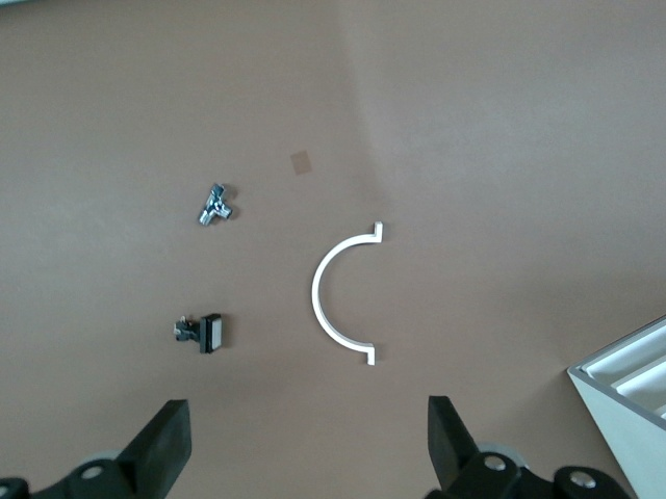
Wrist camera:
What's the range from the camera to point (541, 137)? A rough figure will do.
561 mm
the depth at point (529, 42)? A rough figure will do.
553 mm
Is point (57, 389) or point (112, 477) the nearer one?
Point (112, 477)
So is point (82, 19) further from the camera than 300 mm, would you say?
Yes
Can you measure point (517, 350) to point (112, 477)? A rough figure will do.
582 mm
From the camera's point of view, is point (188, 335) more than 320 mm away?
Yes
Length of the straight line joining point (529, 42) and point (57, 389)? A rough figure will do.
835 mm
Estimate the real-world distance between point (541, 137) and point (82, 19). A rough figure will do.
656 mm
